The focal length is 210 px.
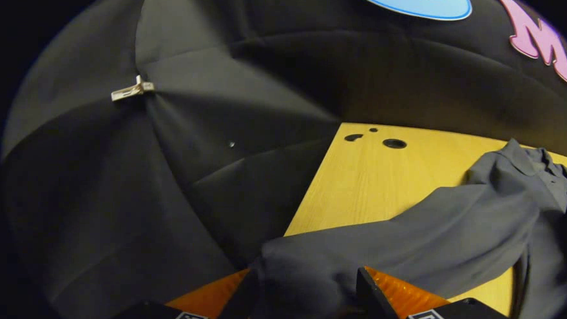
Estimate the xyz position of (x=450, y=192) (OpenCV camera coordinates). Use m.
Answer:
(0.204, 0.040, 0.190)

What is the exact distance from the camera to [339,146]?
410mm

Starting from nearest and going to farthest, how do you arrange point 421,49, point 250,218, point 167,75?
point 421,49 → point 167,75 → point 250,218

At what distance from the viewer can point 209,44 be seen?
1.307 ft

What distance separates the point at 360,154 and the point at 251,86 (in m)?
0.303

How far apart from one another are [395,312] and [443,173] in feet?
0.982

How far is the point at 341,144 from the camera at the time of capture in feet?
1.374

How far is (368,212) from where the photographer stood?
0.736 feet

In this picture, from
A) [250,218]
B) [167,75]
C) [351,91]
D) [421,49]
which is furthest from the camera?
[250,218]

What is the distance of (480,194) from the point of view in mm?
167

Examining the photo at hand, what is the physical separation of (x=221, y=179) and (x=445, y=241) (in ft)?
1.544

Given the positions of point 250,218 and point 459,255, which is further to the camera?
point 250,218

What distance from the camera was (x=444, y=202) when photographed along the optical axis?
182mm

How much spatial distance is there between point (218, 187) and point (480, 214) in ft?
1.701

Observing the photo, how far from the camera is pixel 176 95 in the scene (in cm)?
40.1

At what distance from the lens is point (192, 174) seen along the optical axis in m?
0.458

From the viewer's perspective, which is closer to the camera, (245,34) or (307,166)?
(245,34)

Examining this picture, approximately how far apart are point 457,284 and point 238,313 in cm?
18.4

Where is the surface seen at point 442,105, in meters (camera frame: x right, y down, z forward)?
(0.377, -0.166, 0.378)

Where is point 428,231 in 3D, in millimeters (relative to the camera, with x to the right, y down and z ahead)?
(147, 80, 160)

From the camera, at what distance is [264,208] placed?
54.5cm

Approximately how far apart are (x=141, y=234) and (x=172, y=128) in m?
0.269
